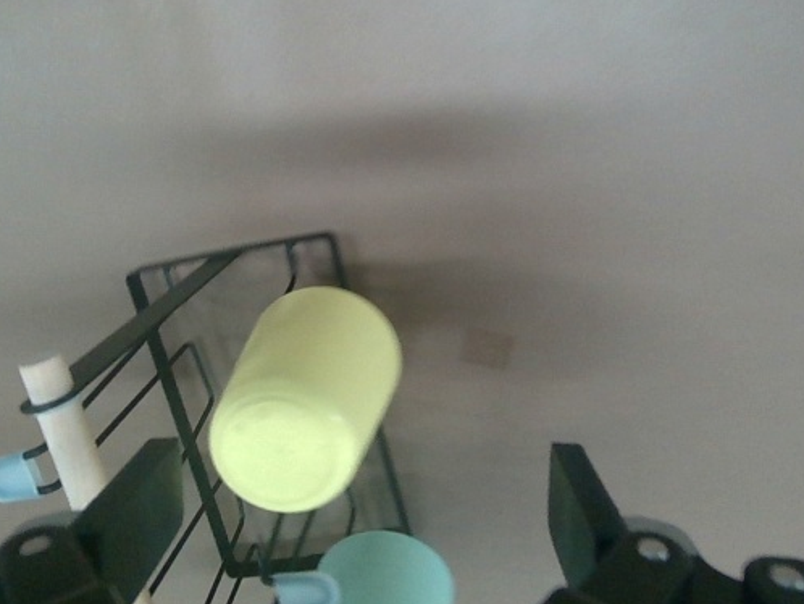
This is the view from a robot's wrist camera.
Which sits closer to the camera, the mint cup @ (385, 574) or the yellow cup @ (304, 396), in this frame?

The yellow cup.

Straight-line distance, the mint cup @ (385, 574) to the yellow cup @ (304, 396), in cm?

~17.5 centimetres.

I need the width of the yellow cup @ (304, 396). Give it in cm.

~6.2 centimetres.

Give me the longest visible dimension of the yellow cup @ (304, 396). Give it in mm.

~97 millimetres.

